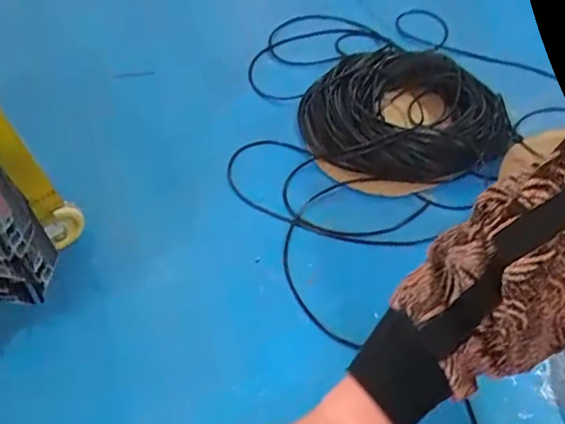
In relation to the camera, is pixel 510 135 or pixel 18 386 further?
pixel 510 135

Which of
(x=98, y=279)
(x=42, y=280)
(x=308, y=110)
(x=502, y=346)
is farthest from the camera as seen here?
(x=308, y=110)

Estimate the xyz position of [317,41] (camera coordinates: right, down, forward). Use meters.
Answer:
(0.121, -0.595, 1.756)

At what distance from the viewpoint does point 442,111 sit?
1495 millimetres

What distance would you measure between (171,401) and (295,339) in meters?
0.344

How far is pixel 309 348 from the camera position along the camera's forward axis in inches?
50.80

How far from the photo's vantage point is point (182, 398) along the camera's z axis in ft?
4.077

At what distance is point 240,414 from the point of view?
124.0 cm

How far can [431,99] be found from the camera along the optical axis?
152.6 cm

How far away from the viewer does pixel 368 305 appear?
4.316ft

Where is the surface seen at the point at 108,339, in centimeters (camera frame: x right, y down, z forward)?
(-43.1, 31.8, 124.7)

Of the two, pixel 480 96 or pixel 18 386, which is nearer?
pixel 18 386

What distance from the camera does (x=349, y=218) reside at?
1.361 m

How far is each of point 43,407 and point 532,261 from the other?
3.996 ft

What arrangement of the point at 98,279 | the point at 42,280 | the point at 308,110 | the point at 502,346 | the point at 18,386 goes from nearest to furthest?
the point at 502,346, the point at 42,280, the point at 18,386, the point at 98,279, the point at 308,110

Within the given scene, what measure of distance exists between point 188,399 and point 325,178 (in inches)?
26.75

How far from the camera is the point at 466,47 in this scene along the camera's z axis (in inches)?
66.33

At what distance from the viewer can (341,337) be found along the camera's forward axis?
51.09 inches

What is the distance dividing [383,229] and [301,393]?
474mm

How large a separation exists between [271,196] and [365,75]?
0.534m

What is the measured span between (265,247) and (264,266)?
0.050 m

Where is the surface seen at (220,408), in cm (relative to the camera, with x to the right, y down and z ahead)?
(-15.1, 48.2, 123.2)

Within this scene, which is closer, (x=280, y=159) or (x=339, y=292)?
(x=339, y=292)
